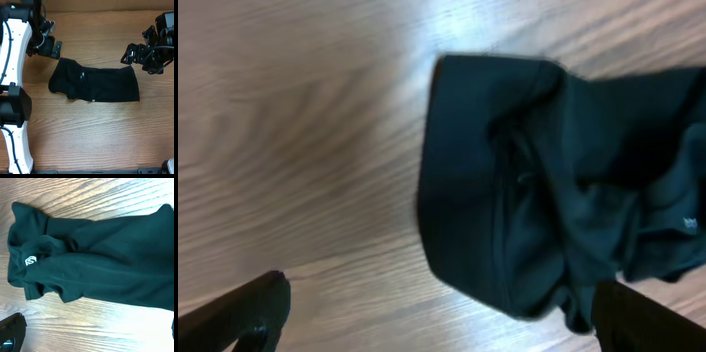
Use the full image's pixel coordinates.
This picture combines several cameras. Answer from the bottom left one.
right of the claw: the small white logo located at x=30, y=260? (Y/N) N
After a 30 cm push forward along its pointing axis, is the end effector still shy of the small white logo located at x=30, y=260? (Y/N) N
